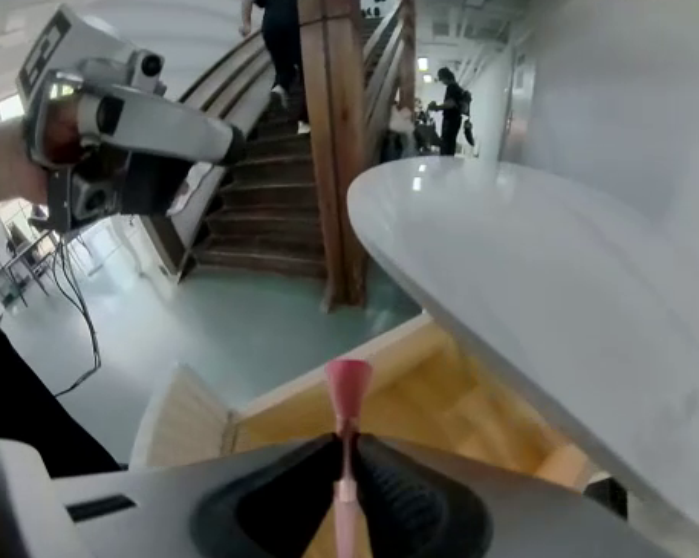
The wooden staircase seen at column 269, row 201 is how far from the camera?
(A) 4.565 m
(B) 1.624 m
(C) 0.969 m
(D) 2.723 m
B
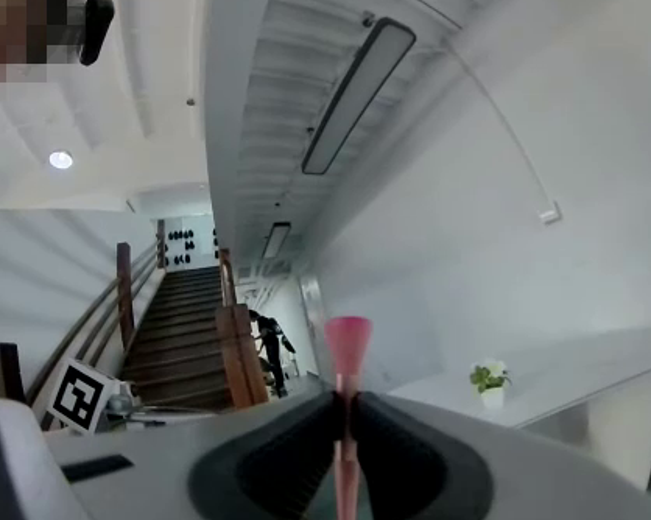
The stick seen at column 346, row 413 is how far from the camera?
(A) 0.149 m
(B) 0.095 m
B
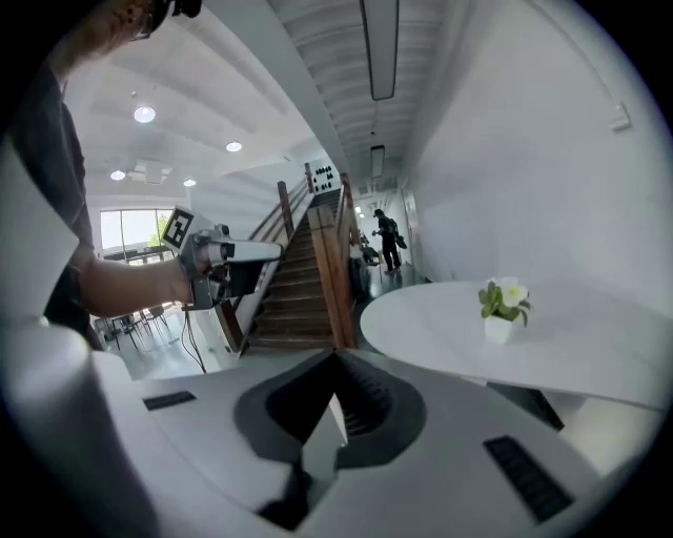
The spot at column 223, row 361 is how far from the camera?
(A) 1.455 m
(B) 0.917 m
A
